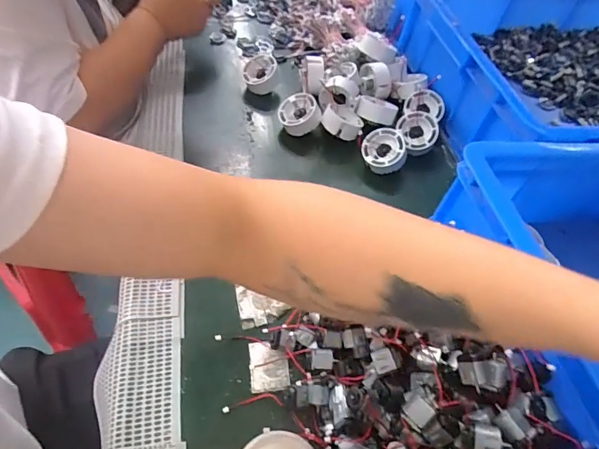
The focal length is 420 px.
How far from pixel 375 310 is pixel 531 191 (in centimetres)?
30.7

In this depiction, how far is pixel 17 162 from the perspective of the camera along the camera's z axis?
7.57 inches

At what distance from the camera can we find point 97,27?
0.589 meters

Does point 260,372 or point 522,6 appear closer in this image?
point 260,372

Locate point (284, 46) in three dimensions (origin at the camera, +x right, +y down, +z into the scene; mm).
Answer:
(-25, -306, 721)

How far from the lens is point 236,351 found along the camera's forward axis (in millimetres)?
410

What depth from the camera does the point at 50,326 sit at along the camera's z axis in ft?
3.290

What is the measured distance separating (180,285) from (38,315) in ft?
2.491

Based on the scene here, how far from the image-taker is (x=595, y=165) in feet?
1.445

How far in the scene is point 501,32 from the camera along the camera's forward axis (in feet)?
2.524

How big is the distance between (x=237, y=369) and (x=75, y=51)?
39.0 cm

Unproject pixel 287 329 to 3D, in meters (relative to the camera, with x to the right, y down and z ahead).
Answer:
(-0.012, 0.103, 0.409)

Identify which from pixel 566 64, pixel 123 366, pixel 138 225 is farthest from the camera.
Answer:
pixel 566 64

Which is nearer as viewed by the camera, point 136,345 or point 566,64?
point 136,345

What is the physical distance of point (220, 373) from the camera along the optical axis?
0.394m

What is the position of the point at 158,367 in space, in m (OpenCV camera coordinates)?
(-0.133, 0.135, 0.397)

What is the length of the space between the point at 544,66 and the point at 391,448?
0.694 metres

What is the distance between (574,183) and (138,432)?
0.505 meters

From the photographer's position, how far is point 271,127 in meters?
0.605

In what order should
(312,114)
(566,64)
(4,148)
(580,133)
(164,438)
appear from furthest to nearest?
(566,64) → (312,114) → (580,133) → (164,438) → (4,148)

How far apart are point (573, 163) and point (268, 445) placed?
396 millimetres

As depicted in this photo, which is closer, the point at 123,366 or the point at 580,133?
the point at 123,366

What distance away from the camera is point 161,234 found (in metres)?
0.244
